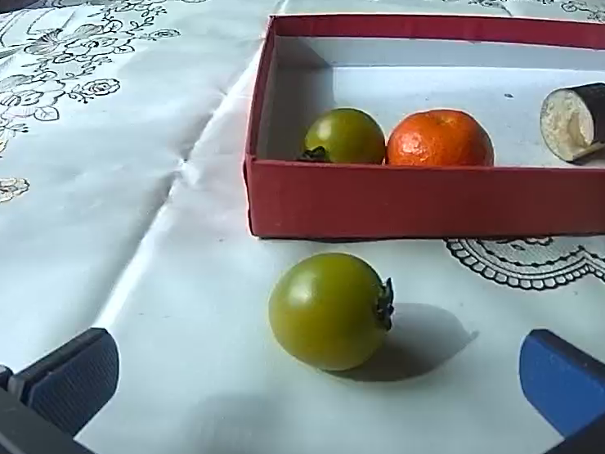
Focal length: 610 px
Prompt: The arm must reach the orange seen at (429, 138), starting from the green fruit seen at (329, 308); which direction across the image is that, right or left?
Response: Right

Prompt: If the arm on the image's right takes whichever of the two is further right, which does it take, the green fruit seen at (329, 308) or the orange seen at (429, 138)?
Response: The orange

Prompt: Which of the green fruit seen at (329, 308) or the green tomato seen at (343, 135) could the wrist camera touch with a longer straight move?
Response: The green tomato

